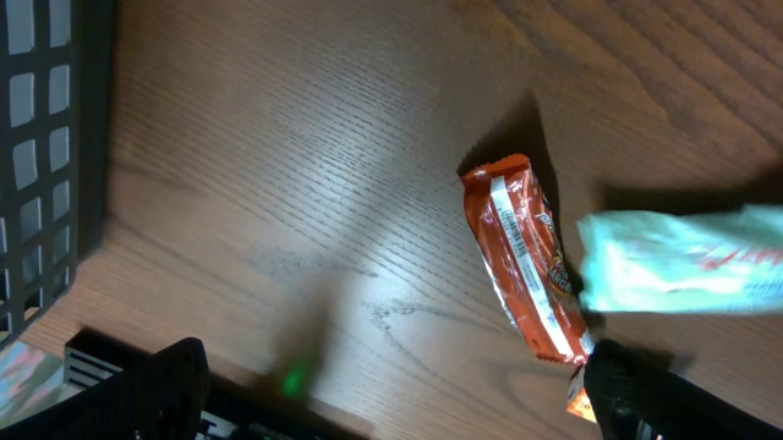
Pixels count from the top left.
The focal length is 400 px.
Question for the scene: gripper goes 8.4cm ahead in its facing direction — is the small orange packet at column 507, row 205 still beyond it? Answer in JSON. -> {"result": true}
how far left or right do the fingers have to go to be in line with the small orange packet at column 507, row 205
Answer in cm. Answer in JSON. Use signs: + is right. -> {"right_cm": 6.6}
